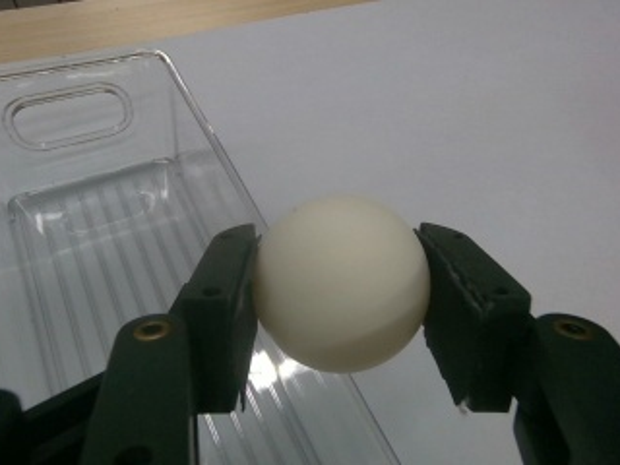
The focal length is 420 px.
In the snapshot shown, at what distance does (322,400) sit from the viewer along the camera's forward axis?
19.7 centimetres

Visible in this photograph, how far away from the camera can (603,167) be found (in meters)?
0.328

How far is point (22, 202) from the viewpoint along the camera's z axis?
22.3 cm

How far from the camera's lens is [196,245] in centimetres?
22.9

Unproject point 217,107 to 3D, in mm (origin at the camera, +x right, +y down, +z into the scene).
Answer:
(-64, -86, 289)

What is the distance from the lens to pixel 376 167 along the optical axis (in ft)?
0.935

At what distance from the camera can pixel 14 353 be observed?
0.602 feet

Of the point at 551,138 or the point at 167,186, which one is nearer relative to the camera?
the point at 167,186

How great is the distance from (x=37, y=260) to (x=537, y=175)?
325 millimetres

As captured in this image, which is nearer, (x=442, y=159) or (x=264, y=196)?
(x=264, y=196)

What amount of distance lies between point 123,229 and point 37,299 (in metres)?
0.053

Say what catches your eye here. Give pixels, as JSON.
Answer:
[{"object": "white ball", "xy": [341, 283]}]

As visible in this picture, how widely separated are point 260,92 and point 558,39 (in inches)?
12.60

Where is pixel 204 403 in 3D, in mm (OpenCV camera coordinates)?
(-19, 31, 74)

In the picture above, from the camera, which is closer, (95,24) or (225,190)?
(225,190)

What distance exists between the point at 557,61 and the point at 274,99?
0.284m

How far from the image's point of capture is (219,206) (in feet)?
0.806

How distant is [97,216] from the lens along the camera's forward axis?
0.227 m
